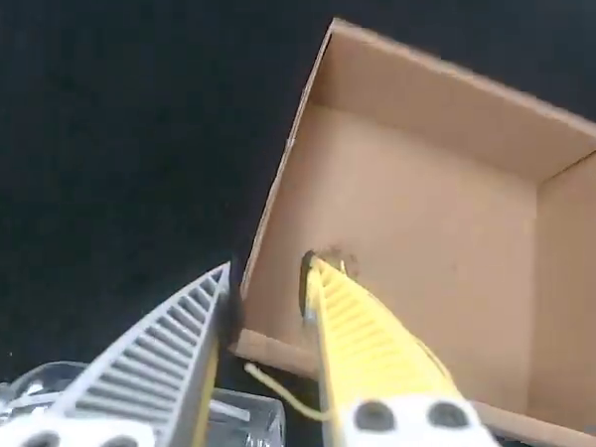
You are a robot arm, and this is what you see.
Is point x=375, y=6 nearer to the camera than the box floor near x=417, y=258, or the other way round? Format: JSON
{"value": "box floor near x=417, y=258"}
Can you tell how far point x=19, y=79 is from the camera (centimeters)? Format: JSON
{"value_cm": 25.0}
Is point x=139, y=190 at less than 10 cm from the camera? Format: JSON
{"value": false}
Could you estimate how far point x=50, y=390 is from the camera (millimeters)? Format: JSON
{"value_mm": 169}
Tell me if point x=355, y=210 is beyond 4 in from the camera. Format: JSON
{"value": true}
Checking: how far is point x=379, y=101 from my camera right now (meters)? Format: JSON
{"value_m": 0.262}
